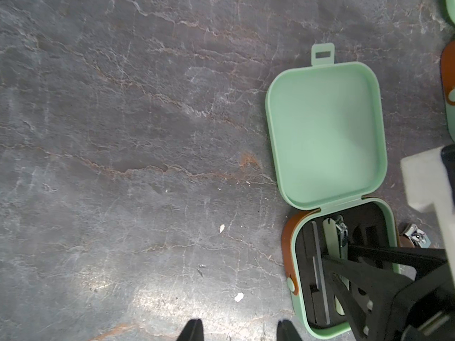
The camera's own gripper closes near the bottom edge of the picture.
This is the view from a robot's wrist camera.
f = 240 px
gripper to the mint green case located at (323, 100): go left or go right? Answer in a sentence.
With respect to the fingers, the mint green case located at (323, 100) is located on the right.
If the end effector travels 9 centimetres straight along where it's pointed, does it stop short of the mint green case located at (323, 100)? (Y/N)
Y
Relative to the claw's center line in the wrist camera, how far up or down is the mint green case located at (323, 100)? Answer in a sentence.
Looking through the wrist camera, the vertical separation between the gripper's forward line and the mint green case located at (323, 100) is 6.6 centimetres up.
